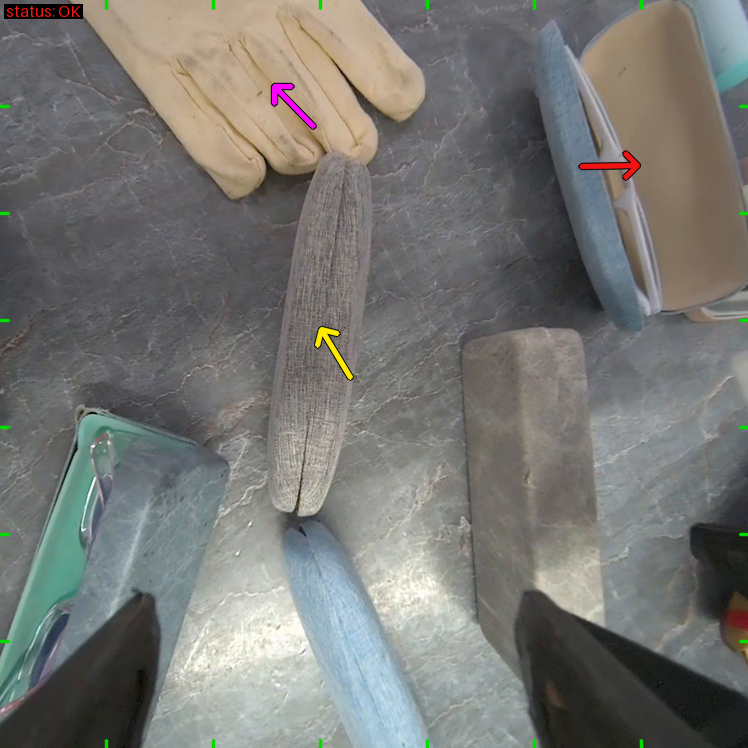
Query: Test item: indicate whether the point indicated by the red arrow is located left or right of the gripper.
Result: Right.
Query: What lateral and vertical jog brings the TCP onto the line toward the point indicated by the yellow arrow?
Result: Left by 0.2 cm; up by 2.2 cm.
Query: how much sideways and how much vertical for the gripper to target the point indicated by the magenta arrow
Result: Left by 2.8 cm; up by 11.4 cm.
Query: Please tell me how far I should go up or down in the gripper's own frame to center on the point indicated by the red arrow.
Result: Up by 7.8 cm.
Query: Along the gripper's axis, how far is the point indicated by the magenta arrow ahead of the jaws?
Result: 21.1 cm.
